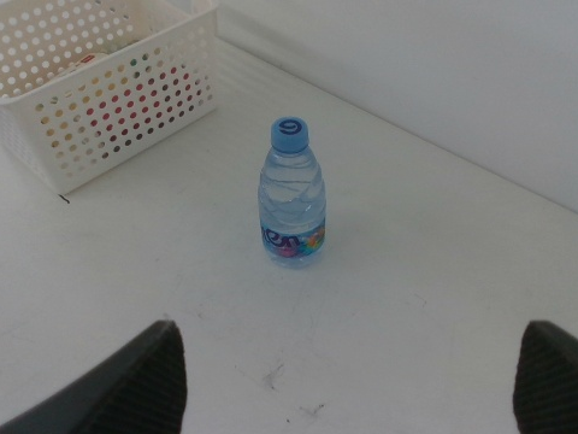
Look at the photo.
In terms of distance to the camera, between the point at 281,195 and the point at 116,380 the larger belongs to the point at 281,195.
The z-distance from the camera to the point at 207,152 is 679 millimetres.
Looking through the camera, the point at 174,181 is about 645 millimetres away.
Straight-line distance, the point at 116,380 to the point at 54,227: 552 millimetres.
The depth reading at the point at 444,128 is 666 millimetres.
